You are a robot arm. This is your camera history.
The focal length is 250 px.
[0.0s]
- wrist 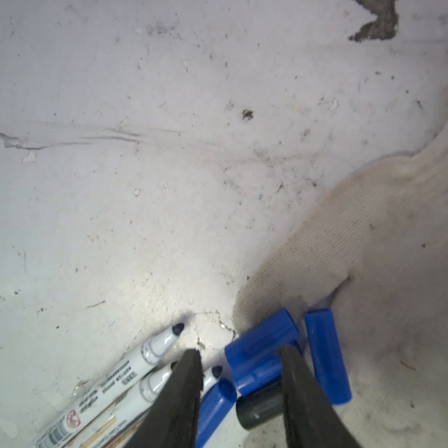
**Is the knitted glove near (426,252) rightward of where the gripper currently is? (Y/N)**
Y

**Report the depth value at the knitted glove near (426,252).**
109mm

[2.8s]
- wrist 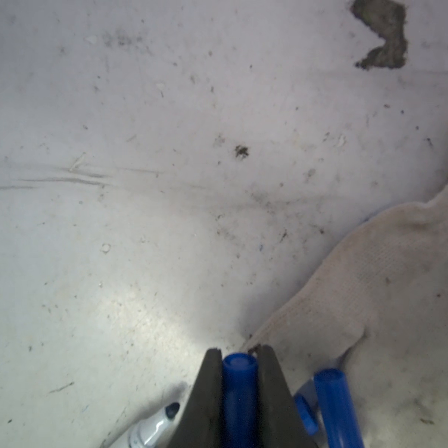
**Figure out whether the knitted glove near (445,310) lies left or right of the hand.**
right

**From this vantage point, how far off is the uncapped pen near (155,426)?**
108mm

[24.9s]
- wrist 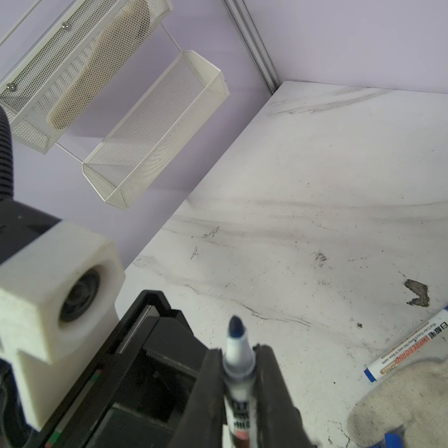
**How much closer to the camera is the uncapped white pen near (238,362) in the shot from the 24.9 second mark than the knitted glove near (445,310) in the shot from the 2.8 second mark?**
25mm

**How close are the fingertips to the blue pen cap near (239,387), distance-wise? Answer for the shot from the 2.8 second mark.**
17mm

